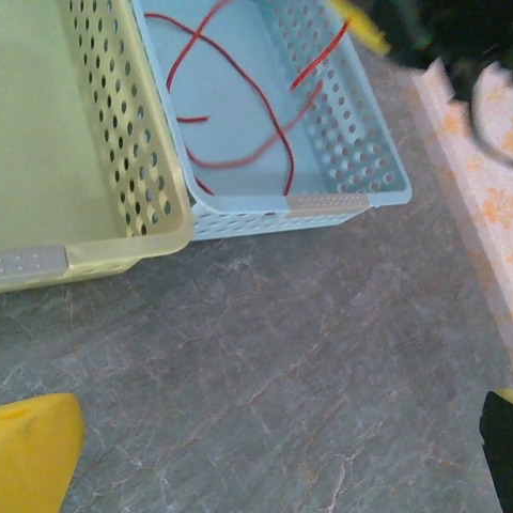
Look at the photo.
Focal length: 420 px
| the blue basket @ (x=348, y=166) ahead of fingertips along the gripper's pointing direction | 0.32 m. |
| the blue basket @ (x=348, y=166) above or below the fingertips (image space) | Above. |
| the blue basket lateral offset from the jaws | Right 0.06 m. |
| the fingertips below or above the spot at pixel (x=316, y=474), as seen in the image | Above. |
